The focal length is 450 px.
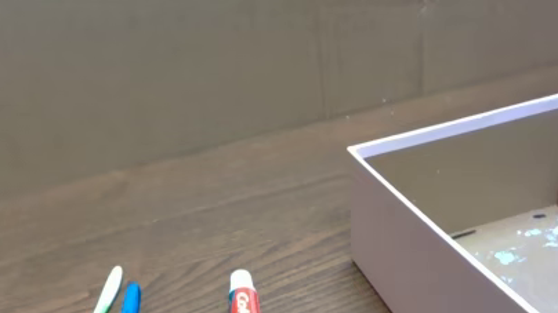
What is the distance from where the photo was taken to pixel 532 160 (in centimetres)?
38.2

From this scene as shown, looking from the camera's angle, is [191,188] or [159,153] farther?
[159,153]

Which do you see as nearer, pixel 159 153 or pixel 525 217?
pixel 525 217

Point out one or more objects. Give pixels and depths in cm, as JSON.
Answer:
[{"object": "cardboard wall", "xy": [122, 37], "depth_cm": 52.7}]

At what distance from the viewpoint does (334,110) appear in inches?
25.59

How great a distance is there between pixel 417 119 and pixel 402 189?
274mm

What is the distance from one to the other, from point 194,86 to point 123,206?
7.06 inches

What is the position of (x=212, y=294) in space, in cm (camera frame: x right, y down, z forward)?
(-5.4, 11.2, 35.3)

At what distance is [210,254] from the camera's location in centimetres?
40.3

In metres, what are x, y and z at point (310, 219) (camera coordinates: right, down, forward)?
(0.029, 0.061, 0.434)

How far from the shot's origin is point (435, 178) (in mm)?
362

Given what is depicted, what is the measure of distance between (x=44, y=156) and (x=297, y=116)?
344mm

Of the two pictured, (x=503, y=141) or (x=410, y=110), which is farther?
(x=410, y=110)

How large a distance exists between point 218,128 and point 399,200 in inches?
14.89

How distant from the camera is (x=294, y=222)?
1.417 feet

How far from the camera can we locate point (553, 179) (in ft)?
1.304

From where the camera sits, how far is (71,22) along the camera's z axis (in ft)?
1.651

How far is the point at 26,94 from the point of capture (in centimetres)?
51.9
